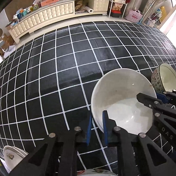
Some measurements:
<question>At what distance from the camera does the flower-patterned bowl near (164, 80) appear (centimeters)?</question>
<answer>16.4 cm</answer>
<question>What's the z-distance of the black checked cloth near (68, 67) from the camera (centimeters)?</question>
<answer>19.4 cm</answer>
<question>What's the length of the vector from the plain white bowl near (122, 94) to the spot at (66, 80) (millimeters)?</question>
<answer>125 mm</answer>
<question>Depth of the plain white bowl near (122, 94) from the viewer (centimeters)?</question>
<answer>15.5 cm</answer>
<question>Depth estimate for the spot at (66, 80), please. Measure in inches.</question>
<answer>7.2 in</answer>
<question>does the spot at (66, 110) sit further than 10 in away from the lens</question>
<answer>no</answer>
